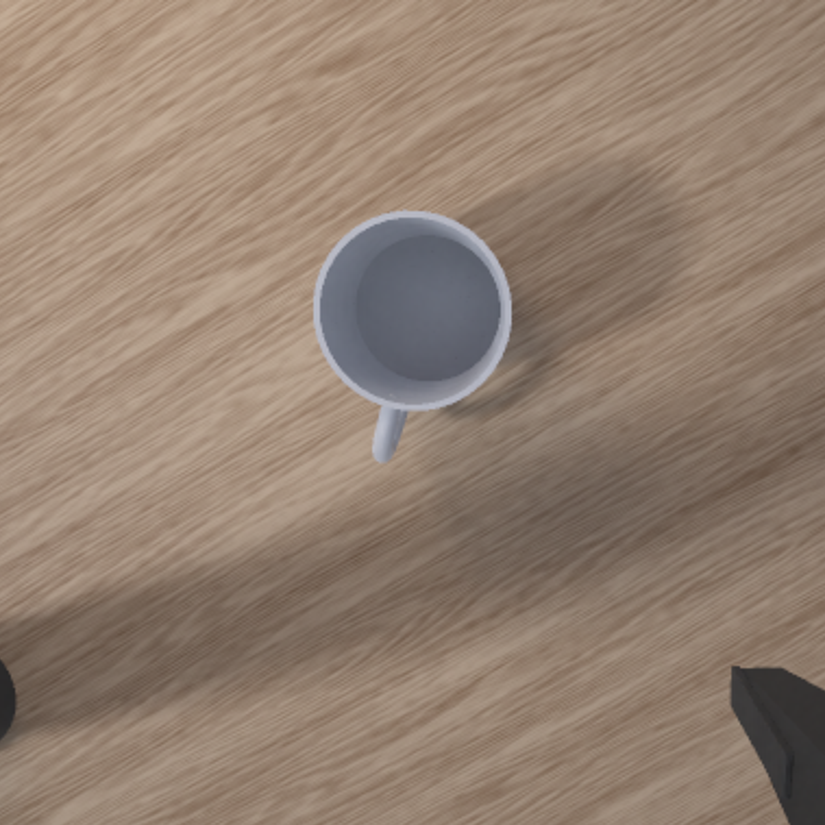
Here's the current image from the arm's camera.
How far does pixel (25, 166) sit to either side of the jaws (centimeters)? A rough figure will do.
Roughly 25cm left.
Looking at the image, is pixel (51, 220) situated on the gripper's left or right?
It's left for pixel (51, 220).
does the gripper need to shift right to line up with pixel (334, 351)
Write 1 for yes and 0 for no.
0
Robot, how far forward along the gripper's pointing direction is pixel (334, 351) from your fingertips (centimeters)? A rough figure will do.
Estimated 26cm.
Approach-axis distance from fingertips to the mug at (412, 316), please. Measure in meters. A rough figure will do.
About 0.35m.
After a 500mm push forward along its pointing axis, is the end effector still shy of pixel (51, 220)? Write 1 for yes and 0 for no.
0
